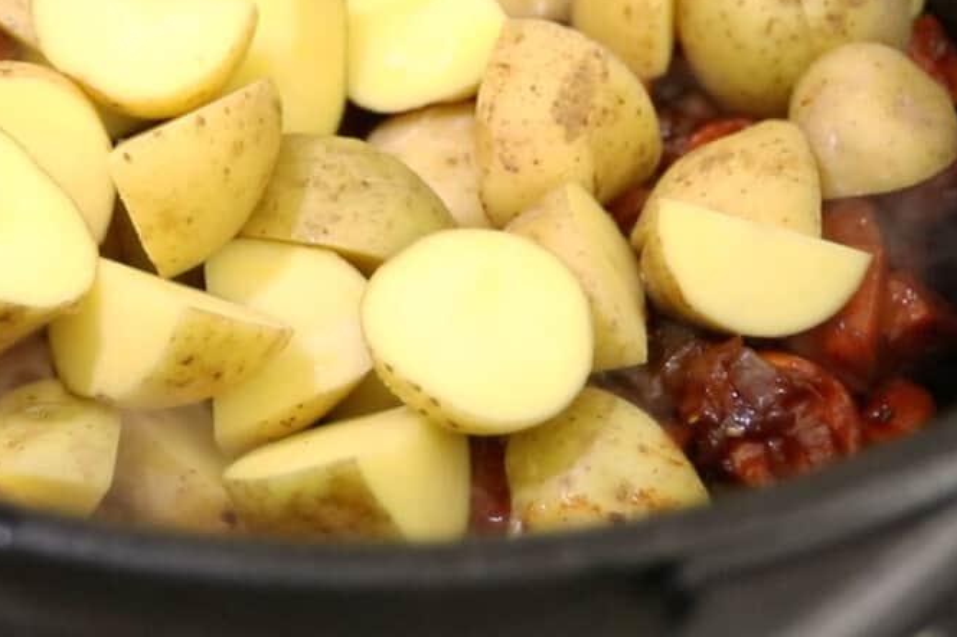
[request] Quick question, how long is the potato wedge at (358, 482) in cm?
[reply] 4.1
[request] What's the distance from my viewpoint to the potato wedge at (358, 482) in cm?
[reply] 41.3
